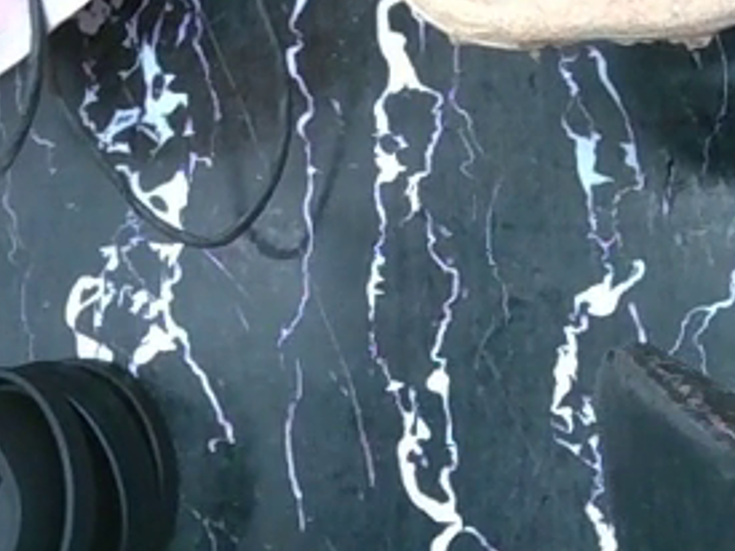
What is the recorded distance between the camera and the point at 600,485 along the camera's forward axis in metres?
0.33

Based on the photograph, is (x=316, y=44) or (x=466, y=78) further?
(x=316, y=44)

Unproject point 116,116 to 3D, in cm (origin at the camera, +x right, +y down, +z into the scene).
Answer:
(-9.4, -5.9, 42.6)

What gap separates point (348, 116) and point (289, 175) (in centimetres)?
2.9

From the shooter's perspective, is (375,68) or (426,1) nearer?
(426,1)

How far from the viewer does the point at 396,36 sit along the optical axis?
368mm

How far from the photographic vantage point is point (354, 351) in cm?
36.9

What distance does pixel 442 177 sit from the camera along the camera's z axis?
358 mm

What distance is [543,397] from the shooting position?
13.26 inches

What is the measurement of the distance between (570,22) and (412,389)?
0.545ft

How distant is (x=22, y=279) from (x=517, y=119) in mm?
210

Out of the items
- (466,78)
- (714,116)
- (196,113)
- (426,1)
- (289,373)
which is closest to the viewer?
(426,1)

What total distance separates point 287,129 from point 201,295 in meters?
0.07

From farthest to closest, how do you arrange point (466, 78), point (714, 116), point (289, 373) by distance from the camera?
point (289, 373)
point (466, 78)
point (714, 116)

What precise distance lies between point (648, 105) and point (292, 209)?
0.12 m

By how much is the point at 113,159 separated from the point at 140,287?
0.165 feet

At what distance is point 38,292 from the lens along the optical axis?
0.44 metres

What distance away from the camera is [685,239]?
0.32 m

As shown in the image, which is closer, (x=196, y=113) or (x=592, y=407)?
(x=592, y=407)

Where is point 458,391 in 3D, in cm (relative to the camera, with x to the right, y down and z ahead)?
(2.7, 3.4, 35.1)

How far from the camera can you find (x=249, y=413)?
0.39 metres

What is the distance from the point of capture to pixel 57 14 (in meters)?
0.39

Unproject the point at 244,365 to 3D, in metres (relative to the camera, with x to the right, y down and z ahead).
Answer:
(-0.042, 0.030, 0.390)
